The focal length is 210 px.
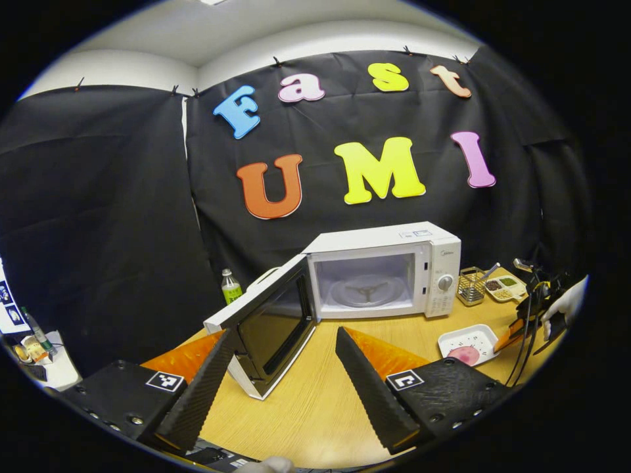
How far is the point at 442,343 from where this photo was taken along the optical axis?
0.362m

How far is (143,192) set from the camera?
2.144 feet

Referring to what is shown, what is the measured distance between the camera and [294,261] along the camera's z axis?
0.470m

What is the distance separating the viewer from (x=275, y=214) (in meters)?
0.874

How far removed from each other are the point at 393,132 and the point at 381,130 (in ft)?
0.174

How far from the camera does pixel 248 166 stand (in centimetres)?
85.0

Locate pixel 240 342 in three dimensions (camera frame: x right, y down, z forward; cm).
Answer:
(-10.5, 17.8, 25.8)

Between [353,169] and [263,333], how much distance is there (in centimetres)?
74.1

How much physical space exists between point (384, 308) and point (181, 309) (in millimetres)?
848

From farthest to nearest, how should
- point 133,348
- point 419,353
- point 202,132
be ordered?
point 202,132 > point 133,348 > point 419,353

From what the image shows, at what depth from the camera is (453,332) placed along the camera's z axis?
0.384m

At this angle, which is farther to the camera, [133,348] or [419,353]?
[133,348]

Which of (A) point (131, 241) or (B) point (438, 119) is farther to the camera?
(B) point (438, 119)

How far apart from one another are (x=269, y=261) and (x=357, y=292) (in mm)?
444

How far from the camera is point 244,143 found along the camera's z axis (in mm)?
840

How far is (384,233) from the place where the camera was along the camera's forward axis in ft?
1.988

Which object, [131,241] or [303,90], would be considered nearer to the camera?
[131,241]

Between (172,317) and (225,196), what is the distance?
2.263ft

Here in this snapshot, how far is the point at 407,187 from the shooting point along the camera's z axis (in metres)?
0.789

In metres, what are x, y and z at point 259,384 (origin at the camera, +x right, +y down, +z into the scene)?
(-0.087, 0.298, 0.274)

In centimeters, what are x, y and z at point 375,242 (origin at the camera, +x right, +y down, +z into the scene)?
(15.2, 1.7, 51.4)

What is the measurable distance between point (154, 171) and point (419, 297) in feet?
3.693

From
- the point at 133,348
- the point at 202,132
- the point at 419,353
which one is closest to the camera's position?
the point at 419,353
